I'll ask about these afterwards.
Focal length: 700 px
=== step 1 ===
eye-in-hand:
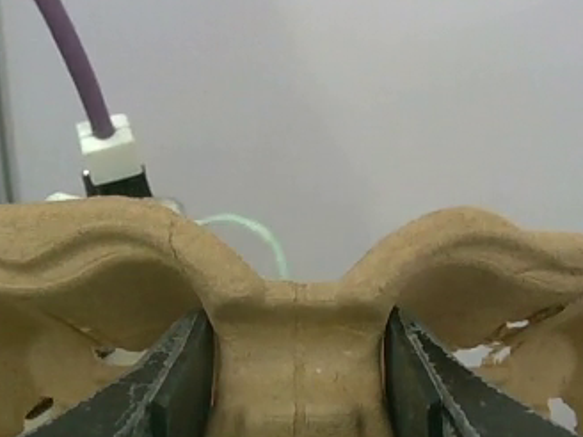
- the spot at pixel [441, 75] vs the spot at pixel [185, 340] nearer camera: The spot at pixel [185, 340].
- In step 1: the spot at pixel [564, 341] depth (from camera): 16 cm.
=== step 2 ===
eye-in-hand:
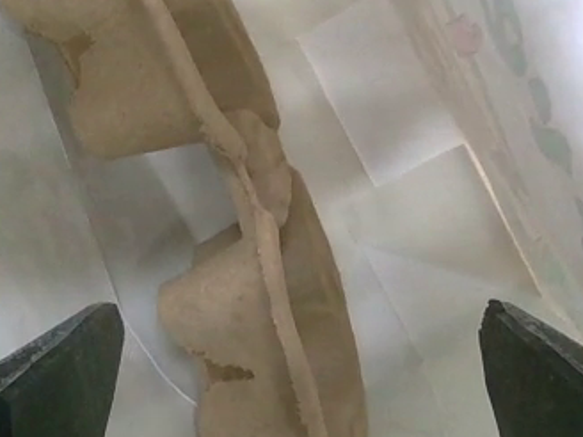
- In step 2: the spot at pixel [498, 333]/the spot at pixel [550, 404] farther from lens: The spot at pixel [498, 333].
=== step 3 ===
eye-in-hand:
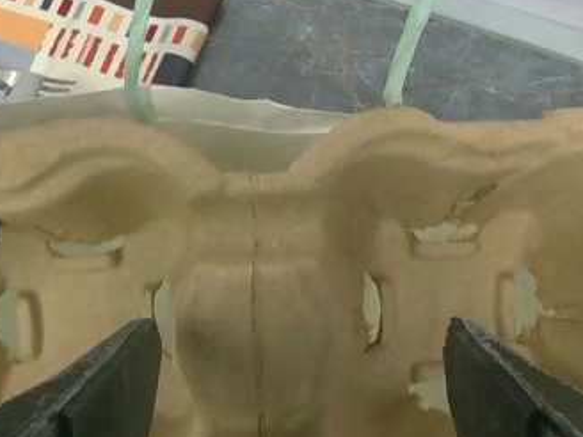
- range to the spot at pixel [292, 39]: 49 cm.
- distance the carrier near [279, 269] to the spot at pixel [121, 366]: 5 cm.
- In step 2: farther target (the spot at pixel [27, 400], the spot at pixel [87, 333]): The spot at pixel [87, 333].
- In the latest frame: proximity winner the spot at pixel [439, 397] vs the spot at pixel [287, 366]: The spot at pixel [287, 366].
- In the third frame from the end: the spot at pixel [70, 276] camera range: 13 cm.
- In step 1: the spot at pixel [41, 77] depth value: 78 cm.
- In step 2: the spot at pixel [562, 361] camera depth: 11 cm.
